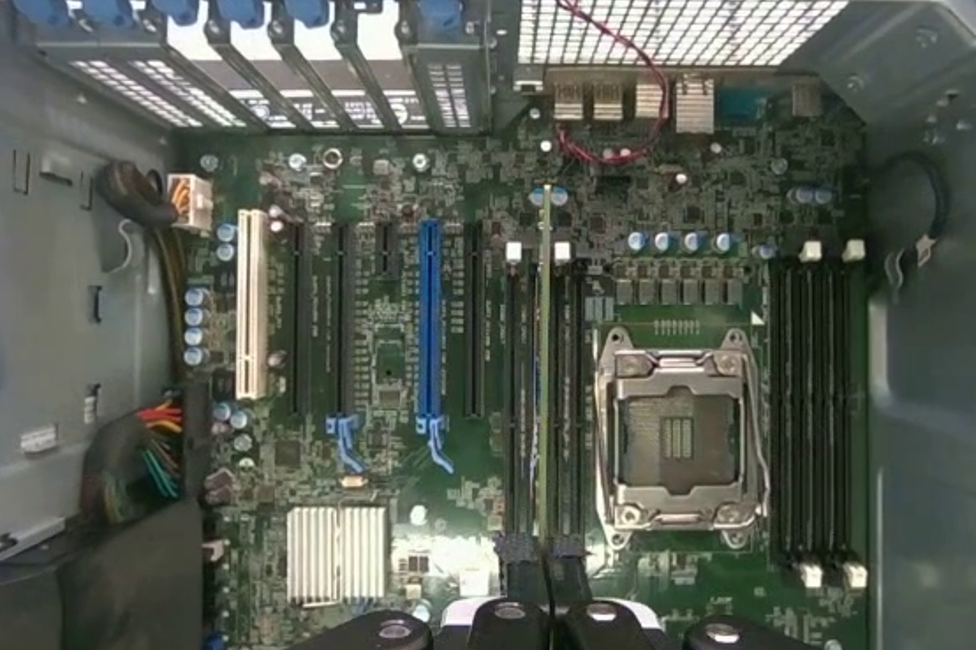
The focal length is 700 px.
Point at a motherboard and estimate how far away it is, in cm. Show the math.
Position in the image: (462, 342)
Endpoints: (212, 383), (864, 372)
Size in the image = sqrt((864 - 212)^2 + (383 - 372)^2) = 652 px
True size ≈ 30.8 cm
Distance = focal length * true size / size in the image = 700 * 30.8 / 652 = 33.1 cm
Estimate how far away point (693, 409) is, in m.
0.325
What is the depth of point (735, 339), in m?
0.330
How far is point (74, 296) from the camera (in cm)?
25.5
